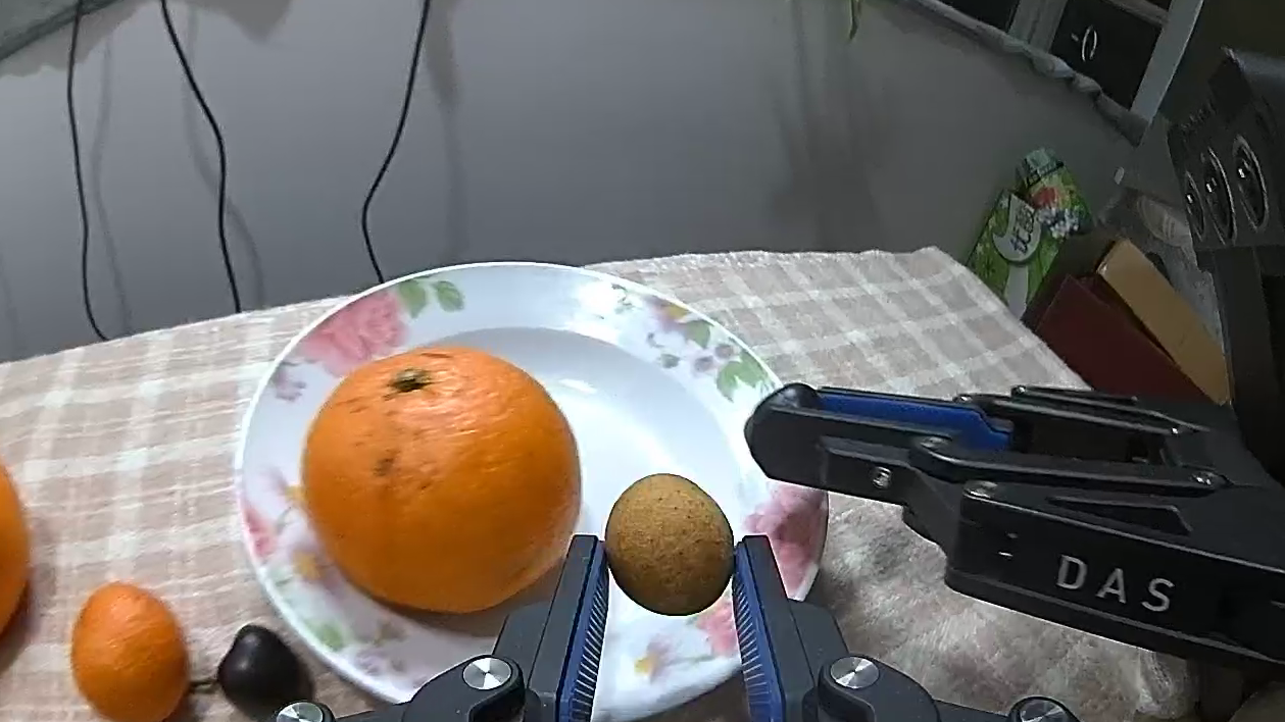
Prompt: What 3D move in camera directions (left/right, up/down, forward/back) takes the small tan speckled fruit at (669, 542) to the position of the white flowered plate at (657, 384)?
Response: left by 0.5 cm, up by 3.1 cm, forward by 11.7 cm

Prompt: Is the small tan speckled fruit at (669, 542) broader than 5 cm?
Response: no

